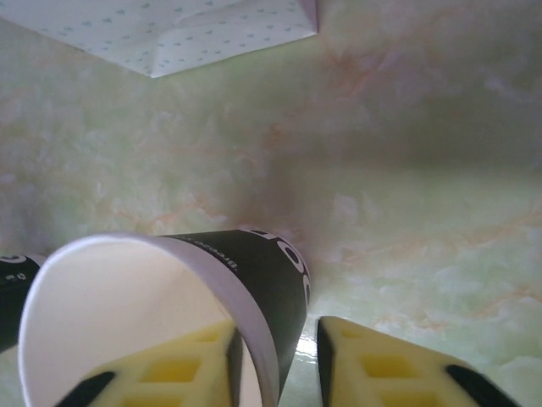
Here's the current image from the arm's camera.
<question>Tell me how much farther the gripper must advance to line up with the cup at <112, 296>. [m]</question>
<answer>Still 0.036 m.</answer>
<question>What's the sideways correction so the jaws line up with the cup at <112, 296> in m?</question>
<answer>Best guess: 0.067 m left.</answer>
